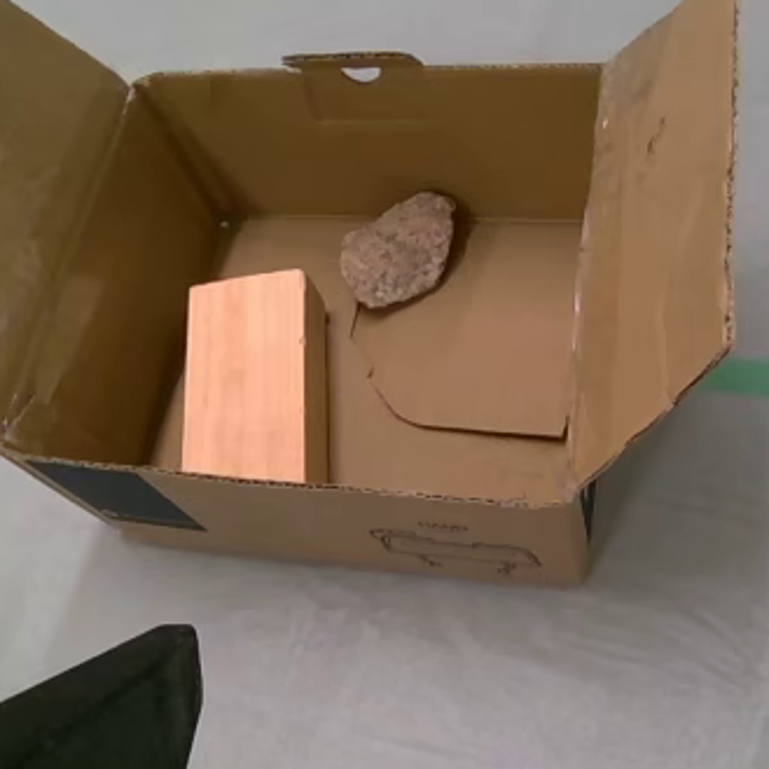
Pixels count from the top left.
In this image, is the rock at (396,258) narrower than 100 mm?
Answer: yes
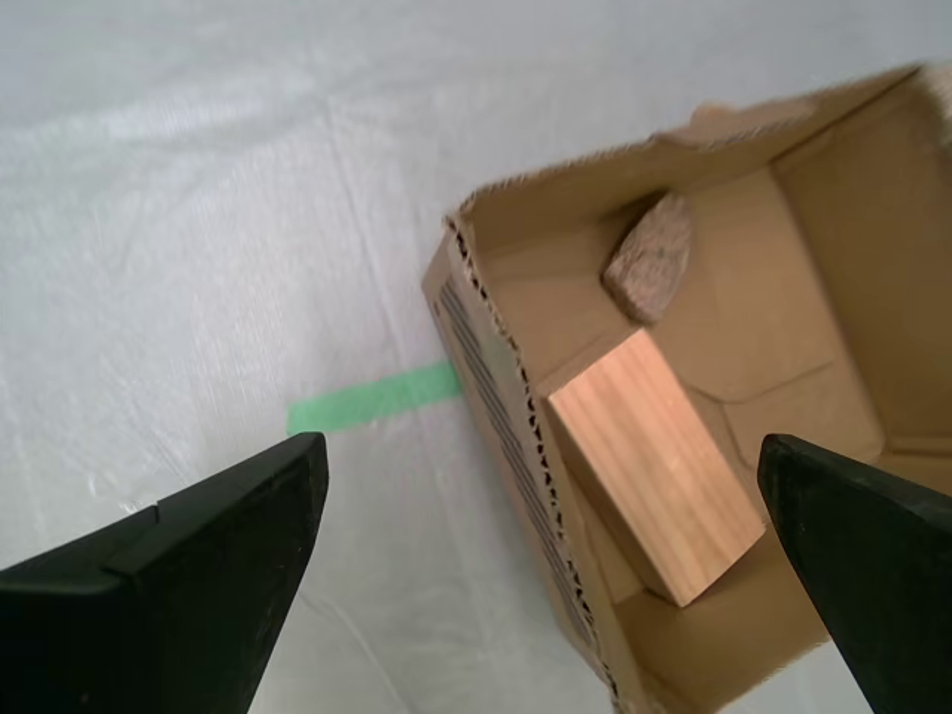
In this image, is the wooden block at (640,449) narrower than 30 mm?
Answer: no
